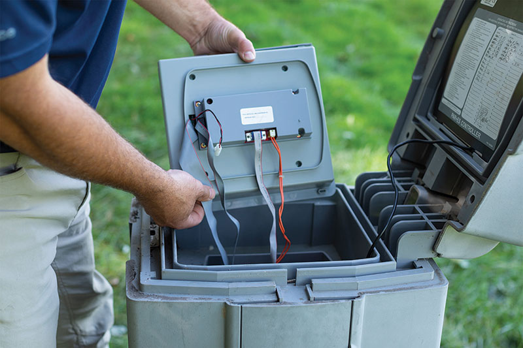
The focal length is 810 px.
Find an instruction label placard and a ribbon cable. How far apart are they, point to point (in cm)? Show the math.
Instruction label placard: at (257, 115), depth ≈ 127.9 cm
Ribbon cable: at (203, 178), depth ≈ 127.4 cm
Difference across the image ≈ 13.0 cm
Depth difference = 127.9 − 127.4 = 0.5 cm
Total distance = √(difference across the image² + depth difference²) = √(13.0² + 0.5²) = 13.0 cm
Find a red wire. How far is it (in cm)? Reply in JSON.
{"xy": [281, 205], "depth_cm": 128.7}
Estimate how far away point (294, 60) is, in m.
1.308
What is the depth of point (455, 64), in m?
1.283
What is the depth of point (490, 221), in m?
1.119
